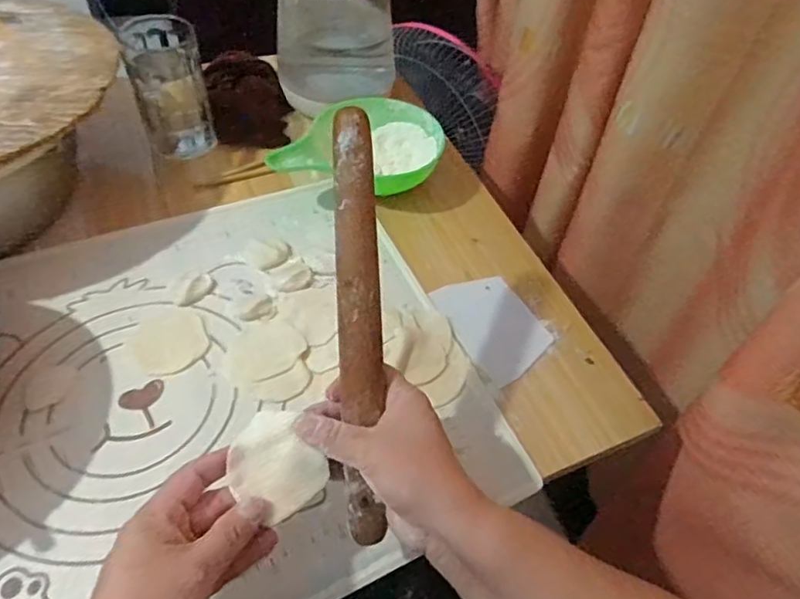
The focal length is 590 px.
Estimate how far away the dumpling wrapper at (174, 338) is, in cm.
50.5
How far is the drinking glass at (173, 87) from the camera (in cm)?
64.5
